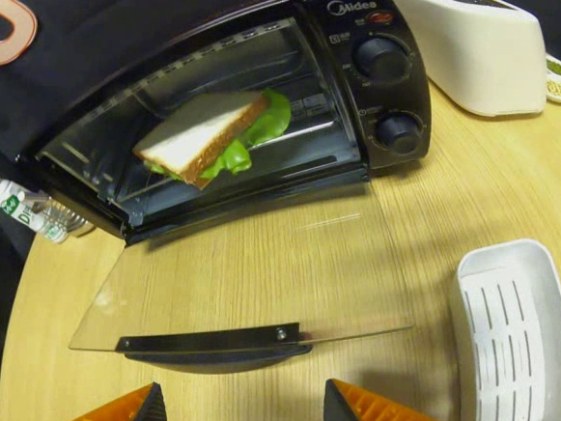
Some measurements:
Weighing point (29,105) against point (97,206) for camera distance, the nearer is point (97,206).
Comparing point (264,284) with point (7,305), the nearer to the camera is point (264,284).
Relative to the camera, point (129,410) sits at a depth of 9 cm.
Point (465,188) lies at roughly 23 cm from the camera.
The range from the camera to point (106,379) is 24 cm.
